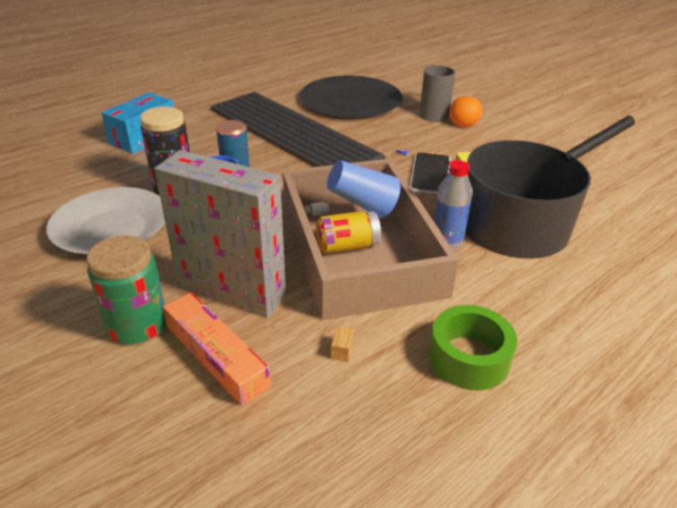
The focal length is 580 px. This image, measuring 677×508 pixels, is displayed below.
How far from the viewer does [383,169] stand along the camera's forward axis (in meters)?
1.055

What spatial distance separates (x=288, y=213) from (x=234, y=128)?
0.174 m

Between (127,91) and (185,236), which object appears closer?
(185,236)

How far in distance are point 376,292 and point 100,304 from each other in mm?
369

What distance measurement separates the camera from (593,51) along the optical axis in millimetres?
1754

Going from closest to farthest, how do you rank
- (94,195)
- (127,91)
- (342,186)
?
(342,186) → (94,195) → (127,91)

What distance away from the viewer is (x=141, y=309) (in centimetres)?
75.9

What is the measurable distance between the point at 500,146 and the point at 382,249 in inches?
11.67

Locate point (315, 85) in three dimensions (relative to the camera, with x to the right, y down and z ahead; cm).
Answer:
(-5.9, -42.6, 147.2)

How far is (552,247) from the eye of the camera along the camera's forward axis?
37.43 inches

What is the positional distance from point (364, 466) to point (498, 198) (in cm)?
46.5

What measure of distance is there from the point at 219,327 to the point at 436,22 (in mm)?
1541

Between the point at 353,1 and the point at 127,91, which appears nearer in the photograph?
the point at 127,91

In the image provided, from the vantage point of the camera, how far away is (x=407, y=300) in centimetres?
85.6

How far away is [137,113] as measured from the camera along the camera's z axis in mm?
1189

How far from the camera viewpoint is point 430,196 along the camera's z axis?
110.1 cm

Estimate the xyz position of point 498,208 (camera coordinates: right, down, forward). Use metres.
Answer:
(0.252, -0.071, 0.917)

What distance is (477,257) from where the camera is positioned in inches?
37.73

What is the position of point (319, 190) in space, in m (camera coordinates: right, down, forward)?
(-0.034, -0.113, 1.048)

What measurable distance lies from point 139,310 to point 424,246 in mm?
438

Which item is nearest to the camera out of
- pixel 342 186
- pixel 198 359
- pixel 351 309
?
pixel 198 359

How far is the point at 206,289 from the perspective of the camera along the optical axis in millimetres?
857
